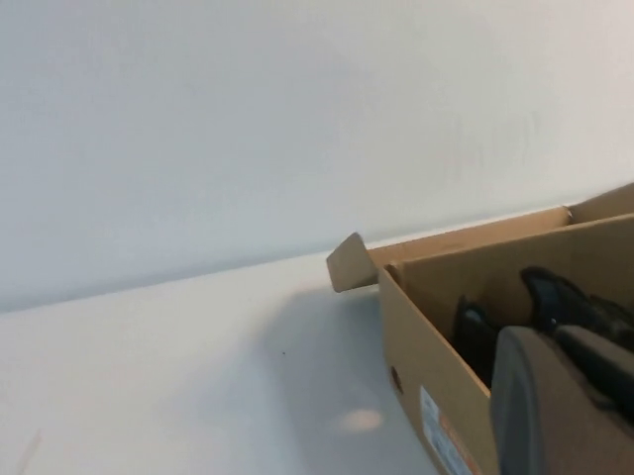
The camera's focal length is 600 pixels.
Input: how far away is point column 46, row 420 from the camera in this shot
Output: 57.1 centimetres
Input: Can you see whether the box wall located at column 426, row 366 or point column 111, row 377 is farther from the camera?
Output: point column 111, row 377
Input: When you look at this picture and think about how far things are from the camera, which would you say is nearer, the white printed label located at column 437, row 435 or point column 20, row 133?
Output: the white printed label located at column 437, row 435
Input: closer to camera: point column 478, row 181 or point column 539, row 281?
Output: point column 539, row 281
Input: Can you estimate how far the shoe located at column 570, row 297 is from point column 153, row 129?
Output: 49.7 centimetres
